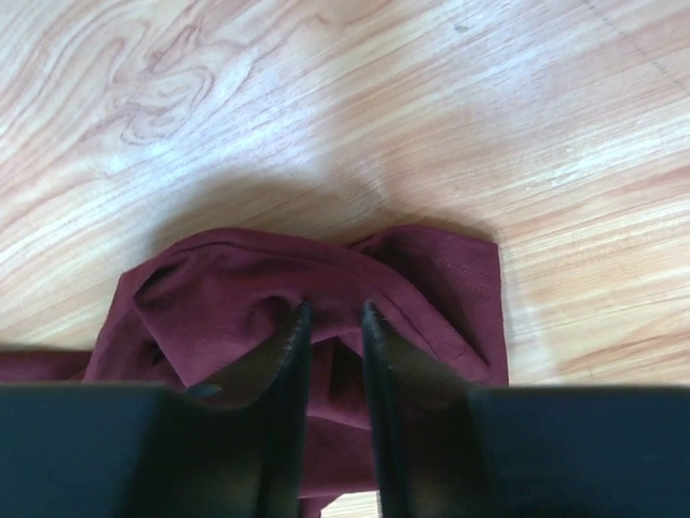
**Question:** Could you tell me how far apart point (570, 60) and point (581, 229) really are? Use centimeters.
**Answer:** Straight line: 6.7 cm.

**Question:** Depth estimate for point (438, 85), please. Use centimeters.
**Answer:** The camera is 13.6 cm from point (438, 85).

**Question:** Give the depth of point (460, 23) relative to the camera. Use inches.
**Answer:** Its depth is about 4.9 in.

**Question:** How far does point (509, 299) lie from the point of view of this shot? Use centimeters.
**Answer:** Point (509, 299) sits about 19.1 cm away.

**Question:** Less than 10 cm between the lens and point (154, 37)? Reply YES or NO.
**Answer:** NO

